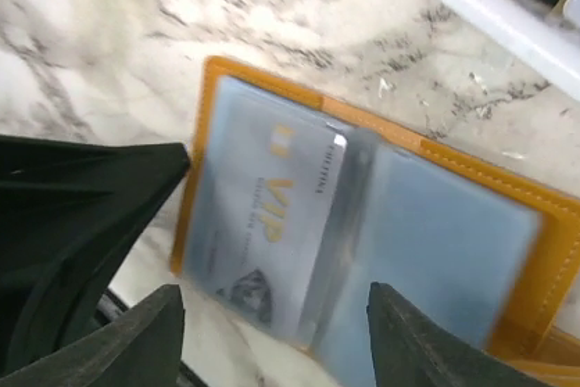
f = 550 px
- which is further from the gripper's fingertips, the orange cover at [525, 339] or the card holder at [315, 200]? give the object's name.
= orange cover
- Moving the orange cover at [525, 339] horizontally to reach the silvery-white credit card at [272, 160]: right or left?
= left
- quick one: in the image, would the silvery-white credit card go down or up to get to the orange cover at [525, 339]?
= down
